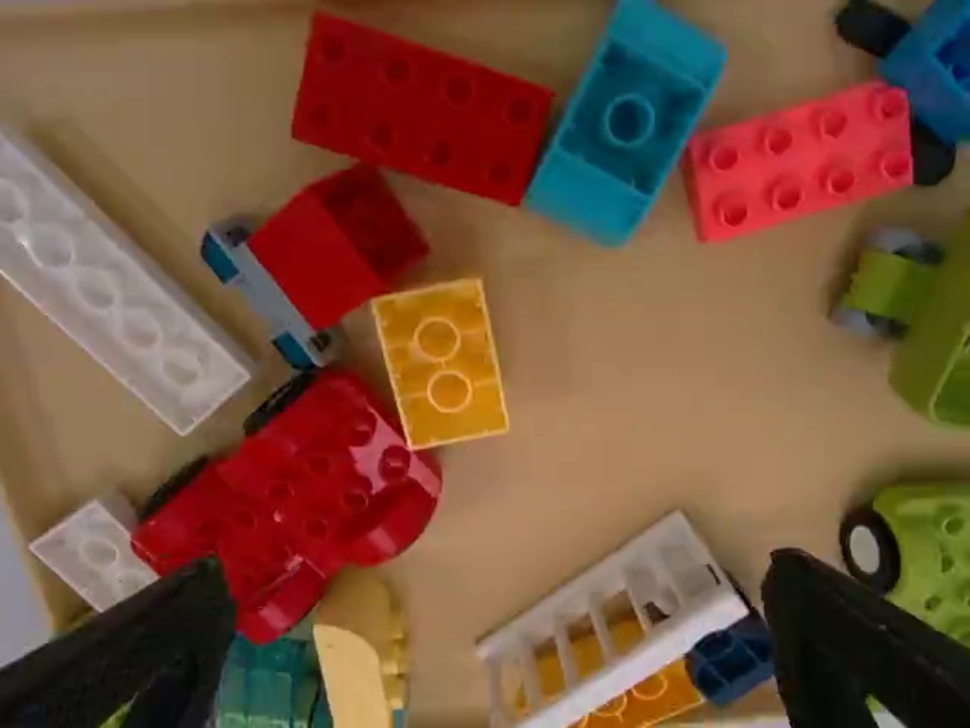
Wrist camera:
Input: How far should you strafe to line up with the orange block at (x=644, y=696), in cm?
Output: Right by 5.4cm.
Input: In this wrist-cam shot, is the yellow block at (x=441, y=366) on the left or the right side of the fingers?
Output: Left.
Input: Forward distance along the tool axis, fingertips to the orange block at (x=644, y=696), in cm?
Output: 7.2cm.
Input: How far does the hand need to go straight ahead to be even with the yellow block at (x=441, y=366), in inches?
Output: 3.6in.
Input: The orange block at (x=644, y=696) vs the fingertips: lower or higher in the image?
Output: Lower.
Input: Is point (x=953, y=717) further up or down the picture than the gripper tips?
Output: Down.
